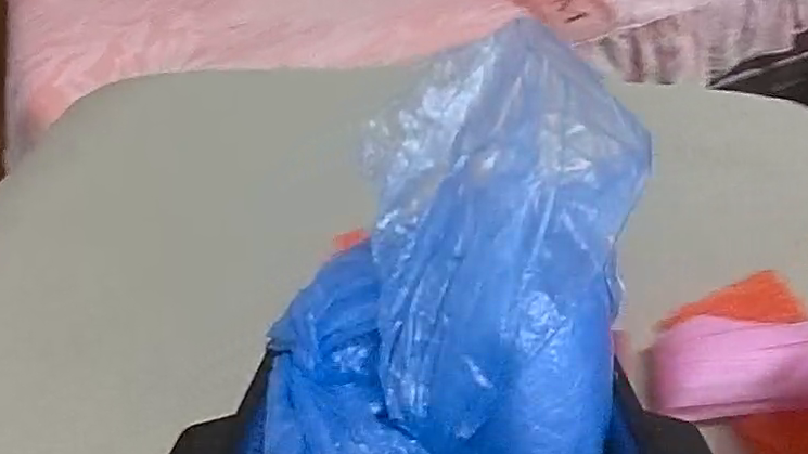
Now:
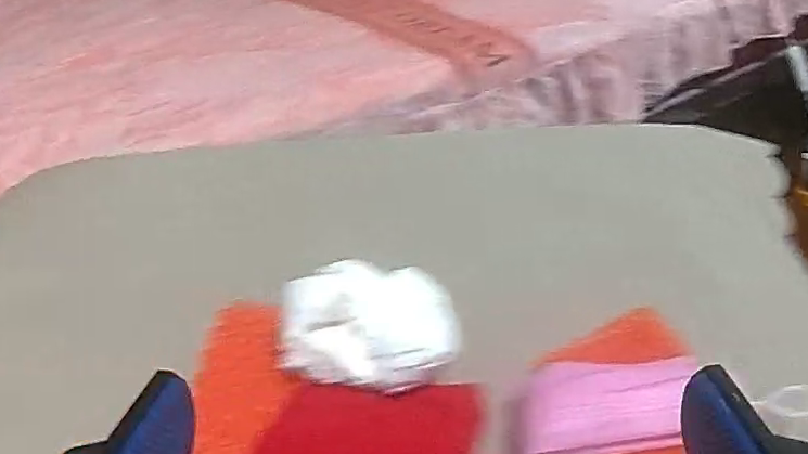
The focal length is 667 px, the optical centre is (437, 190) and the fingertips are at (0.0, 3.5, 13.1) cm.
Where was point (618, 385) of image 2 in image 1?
[758, 343]
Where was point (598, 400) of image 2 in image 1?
[739, 356]
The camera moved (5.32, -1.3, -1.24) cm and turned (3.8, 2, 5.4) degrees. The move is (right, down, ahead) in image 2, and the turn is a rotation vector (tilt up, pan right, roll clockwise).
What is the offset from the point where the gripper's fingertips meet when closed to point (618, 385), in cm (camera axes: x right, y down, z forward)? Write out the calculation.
Match in image 1: (758, 343)
Lens distortion: too large to triangulate
Depth by eye ≈ 24.9 cm
Right of the camera ≈ 7.2 cm
Down from the camera ≈ 7.7 cm
Offset = (right, down, depth) - fingertips = (7.2, 7.7, 24.9) - (0.0, 3.5, 13.1) = (7.2, 4.2, 11.8) cm
Would the fingertips close on that exact spot? no
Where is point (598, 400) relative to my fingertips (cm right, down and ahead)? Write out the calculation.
Match in image 1: (739, 356)
Lens distortion: too large to triangulate
Depth by eye ≈ 24.6 cm
Right of the camera ≈ 6.3 cm
Down from the camera ≈ 8.2 cm
Offset = (right, down, depth) - fingertips = (6.3, 8.2, 24.6) - (0.0, 3.5, 13.1) = (6.3, 4.7, 11.5) cm
Would the fingertips close on that exact spot? no
